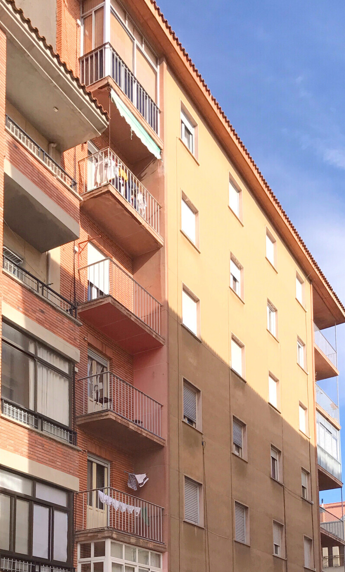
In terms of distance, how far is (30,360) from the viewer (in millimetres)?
17165

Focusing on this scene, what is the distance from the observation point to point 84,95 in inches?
772

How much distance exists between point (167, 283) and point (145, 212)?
191cm

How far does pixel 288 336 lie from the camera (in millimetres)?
34344

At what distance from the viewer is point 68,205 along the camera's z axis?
63.2 feet

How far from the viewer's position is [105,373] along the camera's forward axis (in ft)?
65.1

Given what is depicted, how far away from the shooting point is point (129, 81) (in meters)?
23.3

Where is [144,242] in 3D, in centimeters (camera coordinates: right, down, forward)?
(-72, -111, 2344)

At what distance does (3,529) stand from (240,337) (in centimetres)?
1473

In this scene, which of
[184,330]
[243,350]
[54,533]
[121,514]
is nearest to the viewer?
[54,533]

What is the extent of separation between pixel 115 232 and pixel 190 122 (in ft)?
20.2

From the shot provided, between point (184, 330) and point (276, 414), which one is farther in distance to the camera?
point (276, 414)

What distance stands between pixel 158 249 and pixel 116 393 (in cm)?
440

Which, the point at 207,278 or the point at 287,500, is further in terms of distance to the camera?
the point at 287,500

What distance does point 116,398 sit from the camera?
69.0 ft

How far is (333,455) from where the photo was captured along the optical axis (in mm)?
38926

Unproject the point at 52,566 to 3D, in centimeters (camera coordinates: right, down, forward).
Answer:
(-220, 515, 1648)

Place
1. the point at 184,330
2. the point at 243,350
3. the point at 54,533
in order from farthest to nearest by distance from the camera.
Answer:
the point at 243,350 > the point at 184,330 > the point at 54,533

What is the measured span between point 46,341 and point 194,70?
12110mm

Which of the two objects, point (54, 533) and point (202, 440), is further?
point (202, 440)

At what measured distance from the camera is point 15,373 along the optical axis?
16586mm

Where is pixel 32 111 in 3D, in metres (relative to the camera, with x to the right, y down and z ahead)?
(-2.97, -3.70, 19.61)

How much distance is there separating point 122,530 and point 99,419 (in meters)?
2.43
